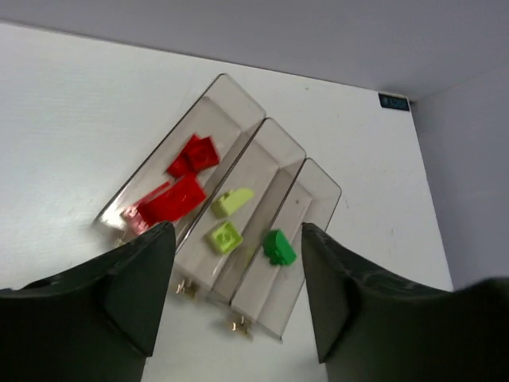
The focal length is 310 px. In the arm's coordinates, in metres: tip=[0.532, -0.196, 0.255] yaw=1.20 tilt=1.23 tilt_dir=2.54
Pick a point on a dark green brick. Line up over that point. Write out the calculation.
Dark green brick: pixel (278, 248)
Where the gripper would land: (130, 259)
Error right in the picture: about 0.176 m
Error up in the picture: about 0.020 m
Picture right, in the arm's axes = (cos(yaw), sin(yaw)) = (cos(1.20), sin(1.20)) = (0.362, 0.932)
Picture up, in the arm's axes = (-sin(yaw), cos(yaw)) = (-0.932, 0.362)
Move = error right * picture right + error up * picture up = 0.176 * (0.362, 0.932) + 0.020 * (-0.932, 0.362) = (0.045, 0.171) m
New position = tip + move = (0.532, -0.196) + (0.045, 0.171) = (0.577, -0.025) m
Length of the move = sqrt(0.045^2 + 0.171^2) = 0.177 m
Lined up before the move (within 0.02 m)? 0.177 >= 0.02, so no
